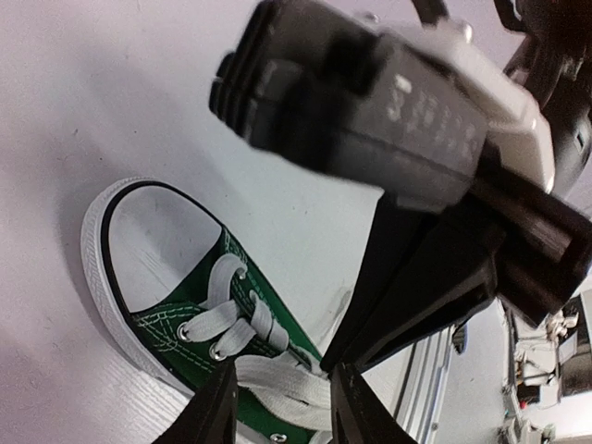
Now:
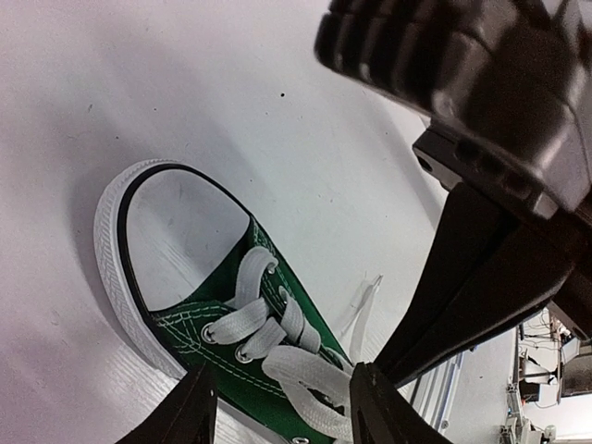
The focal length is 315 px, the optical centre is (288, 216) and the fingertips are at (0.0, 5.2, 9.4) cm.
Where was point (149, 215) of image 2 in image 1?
[128, 227]
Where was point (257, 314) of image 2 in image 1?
[227, 313]
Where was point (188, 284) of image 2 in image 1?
[164, 287]
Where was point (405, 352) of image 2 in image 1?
[350, 342]
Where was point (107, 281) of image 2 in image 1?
[93, 287]
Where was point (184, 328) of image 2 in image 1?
[161, 328]
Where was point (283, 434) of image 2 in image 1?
[261, 431]
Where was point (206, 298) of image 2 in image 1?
[181, 300]
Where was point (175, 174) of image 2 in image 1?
[151, 190]
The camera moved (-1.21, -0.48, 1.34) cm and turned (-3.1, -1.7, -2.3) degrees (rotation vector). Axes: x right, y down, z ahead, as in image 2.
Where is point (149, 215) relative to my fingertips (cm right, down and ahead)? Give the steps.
In image 1: (128, 227)
Lens distortion: large, but it has little effect on this depth
Corrected for the turn = (128, 227) rotated by (3.1, 1.7, 2.3) degrees = (140, 204)
Shift in y = 204 - 215 = -11 px
Pixels from centre = 204 - 216 = -12 px
Depth = (focal length * move down - pixels from centre * move ahead) / shift = (315 * (-0.48) - (-12) * 1.34) / (-11) = (-151.2 - (-16.08)) / (-11) = -135.12 / (-11) = 12.3 cm
Right of the camera ≈ -5.8 cm
Down from the camera ≈ 0.0 cm
Offset = (right, down, depth) - fingertips = (-5.8, 0.0, 12.3) - (0.0, 5.2, 9.4) = (-5.8, -5.2, 2.9) cm
If I closed now, would that point be between the fingertips? no
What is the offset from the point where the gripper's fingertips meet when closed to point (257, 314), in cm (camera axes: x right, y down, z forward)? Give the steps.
In image 1: (227, 313)
Lens distortion: too large to triangulate
Depth by eye ≈ 12.7 cm
Right of the camera ≈ -1.3 cm
Down from the camera ≈ 4.1 cm
Offset = (right, down, depth) - fingertips = (-1.3, 4.1, 12.7) - (0.0, 5.2, 9.4) = (-1.3, -1.1, 3.3) cm
If I closed now, would that point be between the fingertips? no
